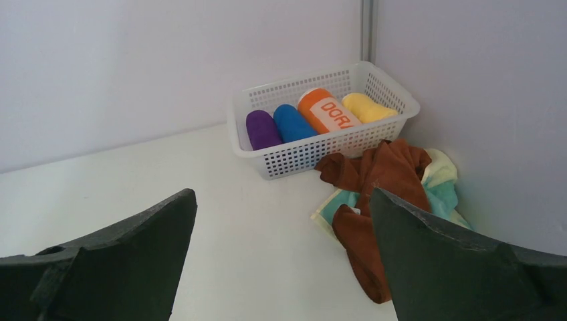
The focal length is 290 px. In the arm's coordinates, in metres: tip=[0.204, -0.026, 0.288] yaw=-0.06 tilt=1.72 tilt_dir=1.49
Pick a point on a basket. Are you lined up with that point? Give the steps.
Basket: at (280, 160)
Where the gripper would land, going straight down: below the image
Error right in the image: about -0.048 m
Error up in the image: about 0.285 m
Image right, in the arm's axes = (cos(yaw), sin(yaw)) = (cos(-0.06), sin(-0.06)) = (0.998, -0.060)
Image up, in the arm's axes = (-sin(yaw), cos(yaw)) = (0.060, 0.998)
Move = error right * image right + error up * image up = -0.048 * (0.998, -0.060) + 0.285 * (0.060, 0.998) = (-0.031, 0.287) m
Target = tip + move = (0.204, -0.026) + (-0.031, 0.287) = (0.173, 0.261) m
Distance to move = sqrt((-0.031)^2 + 0.287^2) = 0.289 m
Lined up (within 0.02 m)? 0.289 >= 0.02, so no
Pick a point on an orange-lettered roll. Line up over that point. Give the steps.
Orange-lettered roll: at (329, 117)
Where the gripper would land, going straight down: below the image
Error right in the image: about 0.052 m
Error up in the image: about 0.372 m
Image right, in the arm's axes = (cos(yaw), sin(yaw)) = (cos(-0.06), sin(-0.06)) = (0.998, -0.060)
Image up, in the arm's axes = (-sin(yaw), cos(yaw)) = (0.060, 0.998)
Move = error right * image right + error up * image up = 0.052 * (0.998, -0.060) + 0.372 * (0.060, 0.998) = (0.074, 0.368) m
Target = tip + move = (0.204, -0.026) + (0.074, 0.368) = (0.278, 0.342) m
Distance to move = sqrt(0.074^2 + 0.368^2) = 0.375 m
Lined up already (within 0.02 m)? 0.375 >= 0.02, so no
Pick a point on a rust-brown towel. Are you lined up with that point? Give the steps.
Rust-brown towel: at (390, 165)
Where the gripper would land, going straight down: below the image
Error right in the image: about 0.137 m
Error up in the image: about 0.245 m
Image right, in the arm's axes = (cos(yaw), sin(yaw)) = (cos(-0.06), sin(-0.06)) = (0.998, -0.060)
Image up, in the arm's axes = (-sin(yaw), cos(yaw)) = (0.060, 0.998)
Move = error right * image right + error up * image up = 0.137 * (0.998, -0.060) + 0.245 * (0.060, 0.998) = (0.151, 0.236) m
Target = tip + move = (0.204, -0.026) + (0.151, 0.236) = (0.355, 0.210) m
Distance to move = sqrt(0.151^2 + 0.236^2) = 0.280 m
Lined up (within 0.02 m)? 0.280 >= 0.02, so no
